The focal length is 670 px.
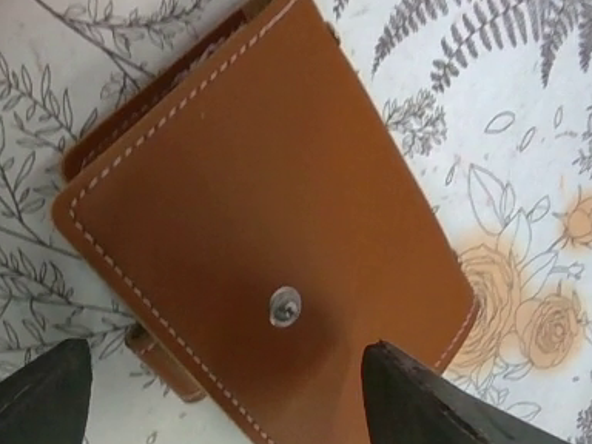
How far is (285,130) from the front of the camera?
145 millimetres

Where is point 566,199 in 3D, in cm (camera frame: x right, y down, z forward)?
(8.9, -0.7, 23.1)

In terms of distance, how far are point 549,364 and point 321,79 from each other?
0.479 ft

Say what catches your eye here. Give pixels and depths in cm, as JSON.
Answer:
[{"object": "card holder", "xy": [264, 191], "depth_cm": 14.3}]

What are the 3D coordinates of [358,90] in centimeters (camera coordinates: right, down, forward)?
(1.4, -3.0, 15.7)

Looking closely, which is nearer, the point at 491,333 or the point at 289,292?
the point at 289,292

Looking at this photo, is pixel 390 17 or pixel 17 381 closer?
pixel 17 381

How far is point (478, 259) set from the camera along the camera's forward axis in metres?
0.213

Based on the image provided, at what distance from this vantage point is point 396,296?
0.557ft

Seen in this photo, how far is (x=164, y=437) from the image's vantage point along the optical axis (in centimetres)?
16.1

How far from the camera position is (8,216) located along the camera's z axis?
0.445 feet

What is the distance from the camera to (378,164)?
0.163 metres

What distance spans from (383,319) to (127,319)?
63mm

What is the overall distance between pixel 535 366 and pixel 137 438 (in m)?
0.144

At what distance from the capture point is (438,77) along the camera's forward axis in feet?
0.640

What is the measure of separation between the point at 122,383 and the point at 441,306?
0.280 ft

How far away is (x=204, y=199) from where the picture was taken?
0.442 feet
